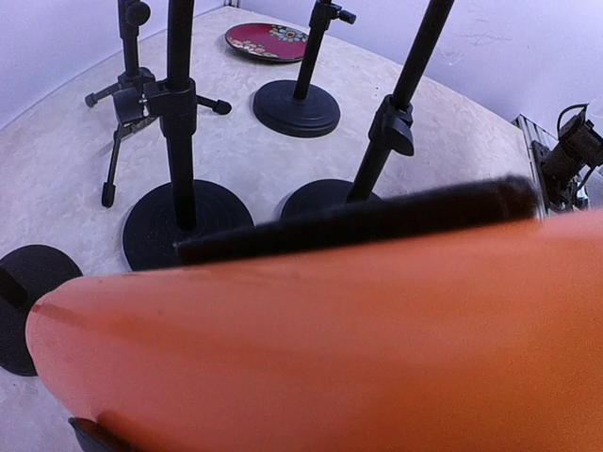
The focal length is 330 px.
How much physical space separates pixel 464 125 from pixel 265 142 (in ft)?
1.158

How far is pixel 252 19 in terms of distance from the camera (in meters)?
0.598

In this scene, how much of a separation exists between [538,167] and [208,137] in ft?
1.766

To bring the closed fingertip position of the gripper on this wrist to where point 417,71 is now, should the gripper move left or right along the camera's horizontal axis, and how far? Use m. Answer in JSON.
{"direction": "right", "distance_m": 0.064}

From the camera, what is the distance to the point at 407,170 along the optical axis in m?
0.388

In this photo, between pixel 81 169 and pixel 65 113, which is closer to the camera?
pixel 81 169

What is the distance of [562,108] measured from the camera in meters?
0.559

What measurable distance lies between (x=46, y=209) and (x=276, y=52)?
16.38 inches

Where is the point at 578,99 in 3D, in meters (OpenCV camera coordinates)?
(0.616, -0.284, 0.523)

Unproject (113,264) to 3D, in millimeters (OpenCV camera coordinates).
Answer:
(-155, 31, 243)

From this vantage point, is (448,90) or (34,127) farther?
(448,90)

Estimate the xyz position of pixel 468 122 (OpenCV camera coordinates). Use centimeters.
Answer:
(28.9, -18.0, 51.1)

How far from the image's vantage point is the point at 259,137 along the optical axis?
14.49 inches

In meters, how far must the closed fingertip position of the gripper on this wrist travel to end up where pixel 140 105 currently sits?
0.149

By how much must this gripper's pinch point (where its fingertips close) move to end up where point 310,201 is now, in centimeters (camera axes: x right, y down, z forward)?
(0.6, -7.4, 21.3)

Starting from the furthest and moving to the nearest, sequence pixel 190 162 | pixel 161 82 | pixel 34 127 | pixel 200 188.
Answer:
pixel 34 127 > pixel 200 188 > pixel 190 162 > pixel 161 82

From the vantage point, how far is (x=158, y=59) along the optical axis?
440 millimetres

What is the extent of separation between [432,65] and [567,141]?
13.78 inches

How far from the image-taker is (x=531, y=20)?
462 millimetres

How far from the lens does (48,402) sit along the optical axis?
16.6cm

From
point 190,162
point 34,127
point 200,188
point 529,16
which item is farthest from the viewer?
point 529,16

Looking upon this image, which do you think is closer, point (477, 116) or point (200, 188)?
point (200, 188)

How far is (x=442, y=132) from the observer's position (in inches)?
18.32

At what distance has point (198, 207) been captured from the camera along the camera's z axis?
0.884 feet

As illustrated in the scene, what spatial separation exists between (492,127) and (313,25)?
405 millimetres

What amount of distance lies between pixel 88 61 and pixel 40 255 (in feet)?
1.241
